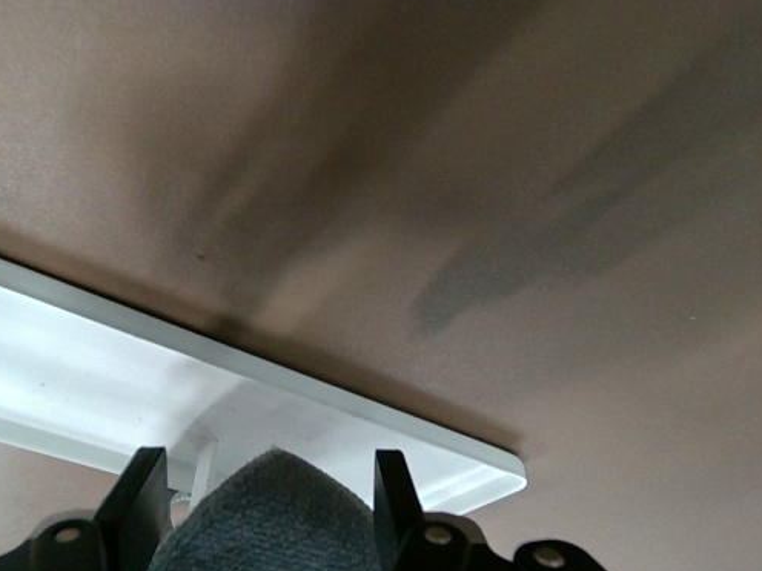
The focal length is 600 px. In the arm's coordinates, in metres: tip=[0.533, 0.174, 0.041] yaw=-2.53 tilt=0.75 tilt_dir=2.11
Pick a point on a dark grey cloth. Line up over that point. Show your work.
Dark grey cloth: at (258, 542)
Going straight down, the gripper lands at: (270, 477)
Gap right in the picture ≈ -0.003 m
Gap up in the picture ≈ -0.005 m
Picture right, in the arm's axes = (cos(yaw), sin(yaw)) = (cos(-2.53), sin(-2.53)) = (-0.819, -0.574)
Picture up, in the arm's axes = (-sin(yaw), cos(yaw)) = (0.574, -0.819)
Move = gap right · picture right + gap up · picture up = -0.003 · (-0.819, -0.574) + (-0.005) · (0.574, -0.819) = (0.000, 0.006) m
Goal = tip + move = (0.533, 0.174) + (0.000, 0.006) = (0.533, 0.180) m
Distance to move = √(0.000² + 0.006²) = 0.006 m
Lined up before the move (within 0.02 m)? 0.006 < 0.02, so yes
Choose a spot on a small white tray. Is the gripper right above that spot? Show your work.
Small white tray: at (43, 369)
Going straight down, the gripper lands at: (270, 477)
Gap right in the picture ≈ -0.088 m
Gap up in the picture ≈ -0.021 m (as if seen from straight overhead; perspective puts the point's pixel above the landing spot)
Picture right, in the arm's axes = (cos(yaw), sin(yaw)) = (cos(-2.53), sin(-2.53)) = (-0.819, -0.574)
Picture up, in the arm's axes = (-sin(yaw), cos(yaw)) = (0.574, -0.819)
Move = gap right · picture right + gap up · picture up = -0.088 · (-0.819, -0.574) + (-0.021) · (0.574, -0.819) = (0.060, 0.068) m
Goal = tip + move = (0.533, 0.174) + (0.060, 0.068) = (0.593, 0.242) m
Distance to move = √(0.060² + 0.068²) = 0.091 m
Lined up (within 0.02 m)? 0.091 ≥ 0.02, so no
